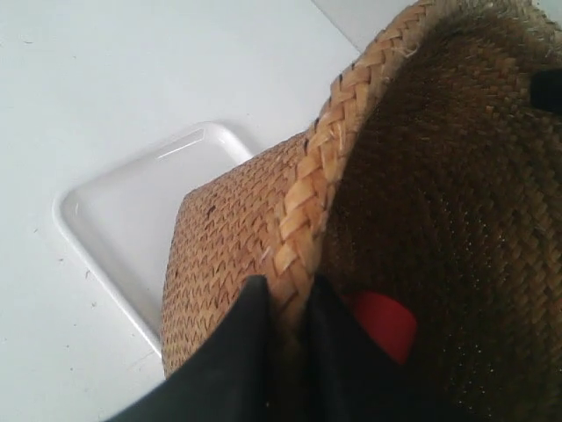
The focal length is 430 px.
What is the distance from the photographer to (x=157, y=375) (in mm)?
304

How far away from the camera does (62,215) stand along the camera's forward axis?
33.5 cm

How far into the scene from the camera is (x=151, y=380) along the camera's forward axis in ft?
0.987

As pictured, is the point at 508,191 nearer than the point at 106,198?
Yes

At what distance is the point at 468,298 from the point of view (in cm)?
23.4

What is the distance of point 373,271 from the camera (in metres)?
0.257

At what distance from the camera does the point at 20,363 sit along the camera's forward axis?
10.92 inches

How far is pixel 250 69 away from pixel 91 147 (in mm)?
206

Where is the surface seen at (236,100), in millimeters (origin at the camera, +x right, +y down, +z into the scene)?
(-46, -97, 464)

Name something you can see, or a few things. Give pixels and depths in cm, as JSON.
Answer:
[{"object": "tray", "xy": [133, 212], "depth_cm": 35.8}]

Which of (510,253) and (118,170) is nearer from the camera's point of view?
(510,253)

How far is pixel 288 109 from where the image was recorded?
0.489 m

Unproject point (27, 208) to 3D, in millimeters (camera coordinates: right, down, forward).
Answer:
(-190, 13, 329)

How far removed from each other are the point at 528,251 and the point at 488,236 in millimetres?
19

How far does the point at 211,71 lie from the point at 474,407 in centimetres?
39.0

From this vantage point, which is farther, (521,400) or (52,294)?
(52,294)

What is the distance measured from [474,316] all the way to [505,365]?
26 mm

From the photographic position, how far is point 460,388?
22.4 centimetres
